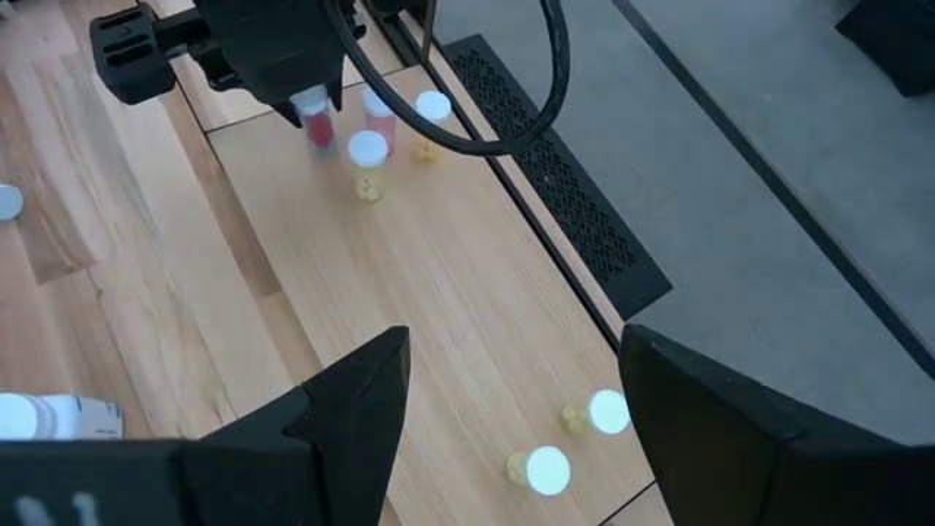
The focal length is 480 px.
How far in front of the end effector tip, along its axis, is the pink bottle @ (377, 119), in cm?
Around 27.2cm

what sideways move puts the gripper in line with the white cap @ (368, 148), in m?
Left by 0.086m

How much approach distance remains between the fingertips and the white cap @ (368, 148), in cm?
Around 24.1cm

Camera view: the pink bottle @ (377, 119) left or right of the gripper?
Left

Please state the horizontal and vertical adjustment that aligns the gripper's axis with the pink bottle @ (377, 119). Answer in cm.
Left by 8.4cm / up by 3.4cm

